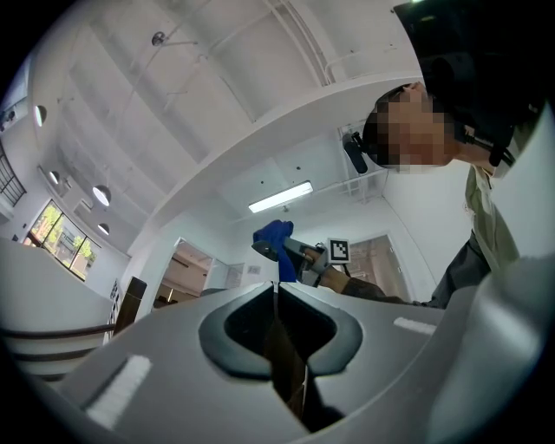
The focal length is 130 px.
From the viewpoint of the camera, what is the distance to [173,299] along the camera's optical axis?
458.0cm

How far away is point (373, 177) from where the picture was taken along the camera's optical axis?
2330 mm

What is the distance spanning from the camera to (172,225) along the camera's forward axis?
88.03 inches

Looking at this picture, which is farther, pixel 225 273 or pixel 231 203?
pixel 231 203

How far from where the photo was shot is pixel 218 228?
10.489ft

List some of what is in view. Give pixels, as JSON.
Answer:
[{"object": "blue cloth", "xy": [273, 241]}]

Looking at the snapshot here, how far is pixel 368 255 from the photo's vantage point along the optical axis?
2079mm

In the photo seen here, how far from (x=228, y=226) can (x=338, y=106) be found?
3.46m

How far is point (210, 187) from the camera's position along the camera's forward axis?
1097 millimetres

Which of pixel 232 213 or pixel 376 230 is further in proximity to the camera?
pixel 232 213

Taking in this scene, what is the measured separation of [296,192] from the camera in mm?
1984

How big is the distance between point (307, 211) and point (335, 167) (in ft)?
3.80

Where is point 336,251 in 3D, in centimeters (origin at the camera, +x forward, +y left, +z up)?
(28.8, -13.5, -7.2)

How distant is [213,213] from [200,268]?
458.6cm

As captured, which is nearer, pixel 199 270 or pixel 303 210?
pixel 303 210

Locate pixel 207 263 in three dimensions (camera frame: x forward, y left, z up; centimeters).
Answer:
(596.0, 354.4, -212.2)

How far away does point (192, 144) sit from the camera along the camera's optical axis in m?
2.07

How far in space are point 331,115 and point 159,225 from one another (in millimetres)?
2436
